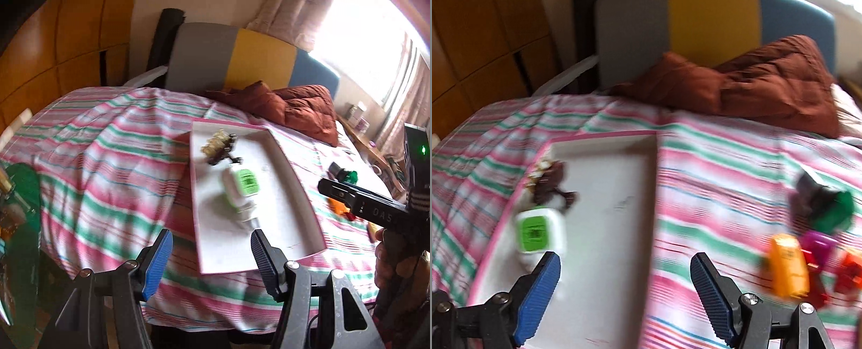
Pixel <563, 279> is how far from the rust-brown quilt at <749, 85>?
Options: 70.8 cm | 42.8 cm
Answer:
42.8 cm
quick q: pixel <513, 169> farther from cam than the yellow-orange case at <788, 270>?
Options: Yes | No
Answer:
Yes
Quick one: how much further out is the rust-brown quilt at <749, 85> than pixel <782, 248>?
Options: 8.9 cm | 37.0 cm | 18.2 cm
Answer:
18.2 cm
Relative to the camera, is the green grille at <537, 232> farther off than pixel <652, 80>?
Options: No | Yes
Answer:
No
Depth estimate for pixel <563, 279>, please.
Options: 18.8 cm | 9.7 cm
Answer:
18.8 cm
